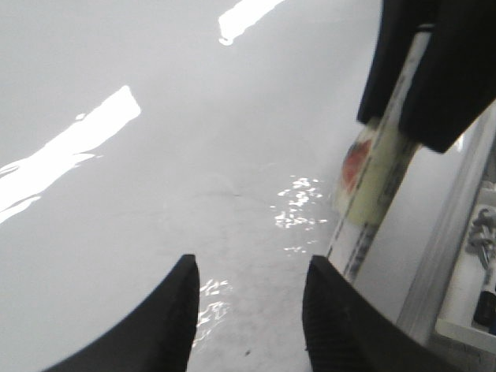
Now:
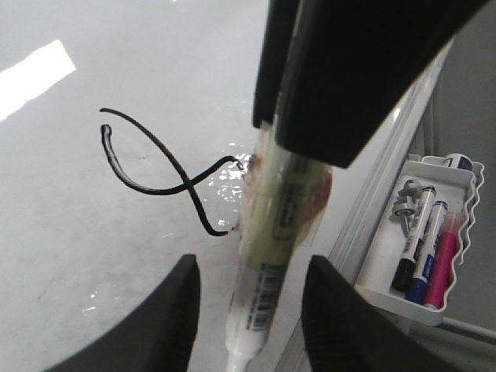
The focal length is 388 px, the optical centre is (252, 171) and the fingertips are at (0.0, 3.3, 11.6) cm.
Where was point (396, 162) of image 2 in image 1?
[469, 192]
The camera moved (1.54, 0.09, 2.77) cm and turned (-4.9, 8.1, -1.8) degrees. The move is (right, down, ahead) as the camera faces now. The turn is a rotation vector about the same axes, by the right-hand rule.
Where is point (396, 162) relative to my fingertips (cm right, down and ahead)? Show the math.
Match in image 1: (469, 192)
Lens distortion: small
Without the rotation = (469, 192) rotated by (4.9, -8.1, 1.8) degrees = (401, 164)
Parallax in x = 401 - 396 = 5 px, too small to triangulate
Depth by eye ≈ 30.2 cm
Right of the camera = (x - centre x) · depth / focal length = (396 - 252) · 30.2 / 388 = 11.2 cm
Down from the camera = (y - centre y) · depth / focal length = (162 - 171) · 30.2 / 388 = -0.7 cm
Offset = (right, down, depth) - fingertips = (11.2, -0.7, 30.2) - (0.0, 3.3, 11.6) = (11.2, -4.0, 18.6) cm
Between the fingers? no
